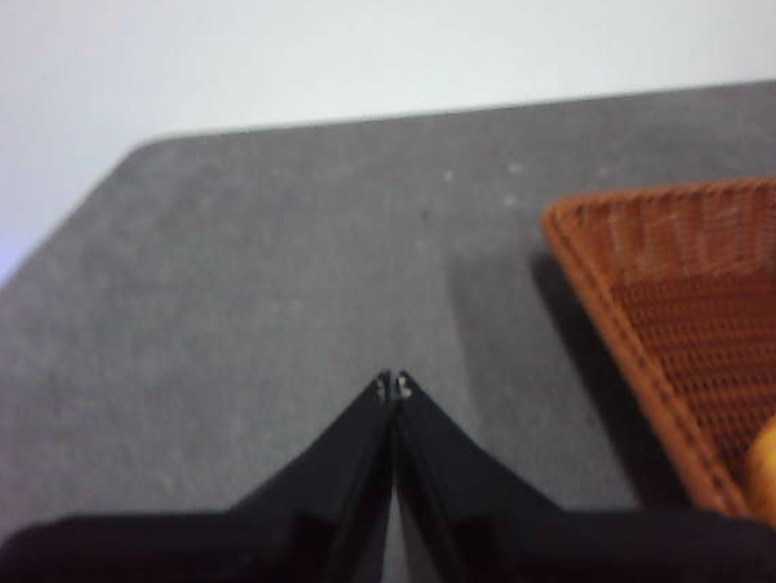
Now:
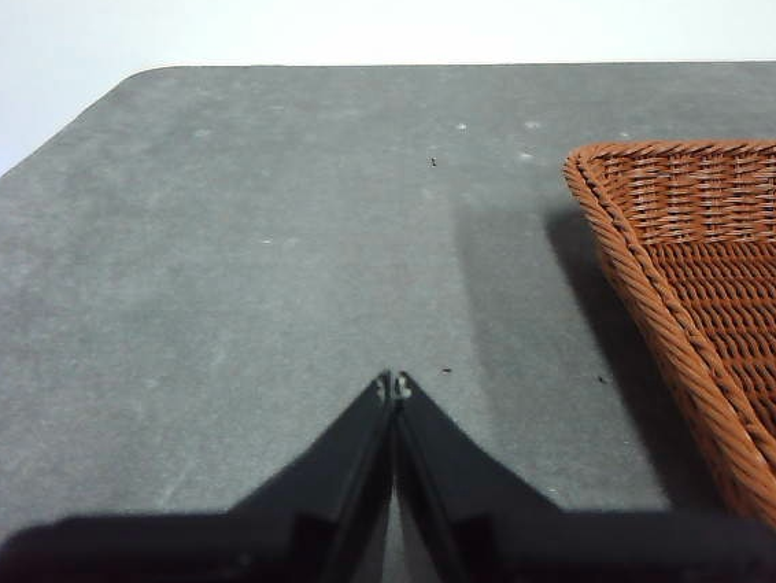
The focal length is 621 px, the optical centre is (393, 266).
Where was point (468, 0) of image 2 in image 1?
[446, 53]
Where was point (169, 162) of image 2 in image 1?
[177, 234]
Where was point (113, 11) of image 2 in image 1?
[114, 91]
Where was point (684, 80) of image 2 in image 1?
[658, 111]
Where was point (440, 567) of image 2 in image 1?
on the gripper
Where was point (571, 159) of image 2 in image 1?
[547, 213]
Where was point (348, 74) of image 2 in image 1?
[339, 131]
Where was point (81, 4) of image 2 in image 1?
[84, 87]
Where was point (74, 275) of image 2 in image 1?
[98, 354]
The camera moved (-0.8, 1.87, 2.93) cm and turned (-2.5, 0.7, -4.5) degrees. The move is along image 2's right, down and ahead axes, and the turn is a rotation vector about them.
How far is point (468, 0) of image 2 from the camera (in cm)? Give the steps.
In image 1: (446, 53)
Lens distortion: small
Without the rotation = (446, 53) rotated by (2.5, -0.7, 4.5) degrees = (457, 27)
Shift in y = 27 - 0 = 27 px
Pixels from centre = 27 - 266 = -239 px
Depth = (focal length * move down - pixels from centre * move ahead) / shift = (621 * 1.87 - (-239) * 2.93) / 27 = (1161.27 - (-700.27)) / 27 = 1861.54 / 27 = 68.9 cm
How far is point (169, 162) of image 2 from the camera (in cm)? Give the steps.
In image 1: (177, 234)
Lens distortion: small
Without the rotation = (177, 234) rotated by (2.5, -0.7, 4.5) degrees = (172, 189)
Shift in y = 189 - 162 = 27 px
Pixels from centre = 189 - 266 = -77 px
Depth = (focal length * move down - pixels from centre * move ahead) / shift = (621 * 1.87 - (-77) * 2.93) / 27 = (1161.27 - (-225.61)) / 27 = 1386.88 / 27 = 51.4 cm
